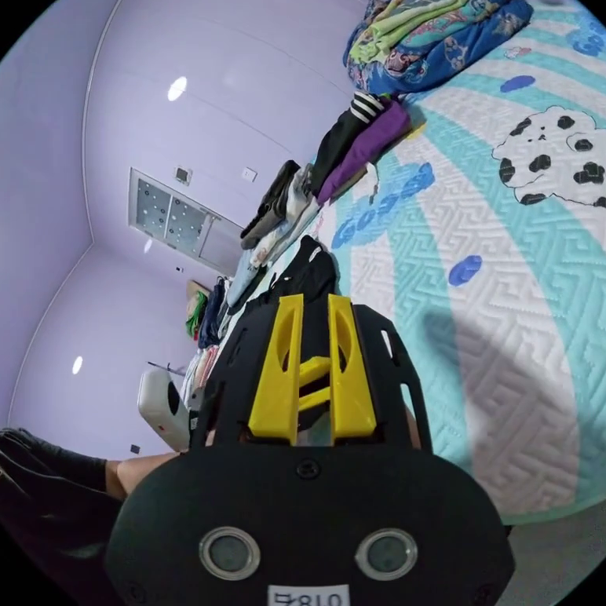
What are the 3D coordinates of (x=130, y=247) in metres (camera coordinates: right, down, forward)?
(-1.984, -0.622, 2.081)

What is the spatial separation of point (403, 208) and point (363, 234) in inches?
2.98

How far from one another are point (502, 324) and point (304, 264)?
1.192 feet

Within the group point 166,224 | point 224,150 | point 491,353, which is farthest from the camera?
point 166,224

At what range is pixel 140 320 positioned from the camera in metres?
2.126

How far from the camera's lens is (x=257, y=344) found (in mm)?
88

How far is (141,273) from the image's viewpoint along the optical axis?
231.6 cm

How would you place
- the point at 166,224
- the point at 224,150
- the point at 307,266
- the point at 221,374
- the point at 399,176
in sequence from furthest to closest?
the point at 166,224 > the point at 224,150 > the point at 307,266 > the point at 399,176 > the point at 221,374

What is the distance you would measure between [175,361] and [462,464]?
264.8 cm

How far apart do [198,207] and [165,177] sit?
37.0 cm

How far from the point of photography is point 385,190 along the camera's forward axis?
1.050ft

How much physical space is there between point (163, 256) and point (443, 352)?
2.625 metres

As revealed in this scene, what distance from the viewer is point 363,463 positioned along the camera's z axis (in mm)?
45

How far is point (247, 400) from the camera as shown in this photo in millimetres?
68

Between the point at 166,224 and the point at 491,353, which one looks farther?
the point at 166,224

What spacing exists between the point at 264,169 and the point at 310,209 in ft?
3.264

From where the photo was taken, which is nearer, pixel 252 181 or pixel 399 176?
pixel 399 176

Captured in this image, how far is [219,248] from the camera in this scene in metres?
1.947

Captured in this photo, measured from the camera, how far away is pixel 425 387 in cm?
13.5

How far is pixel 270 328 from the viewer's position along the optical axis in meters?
0.096

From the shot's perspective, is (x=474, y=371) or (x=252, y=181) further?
(x=252, y=181)

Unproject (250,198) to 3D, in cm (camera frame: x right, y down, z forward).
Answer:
(-38.7, -74.7, 147.4)

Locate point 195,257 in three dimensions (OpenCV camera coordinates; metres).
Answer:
(-1.101, -0.453, 2.097)
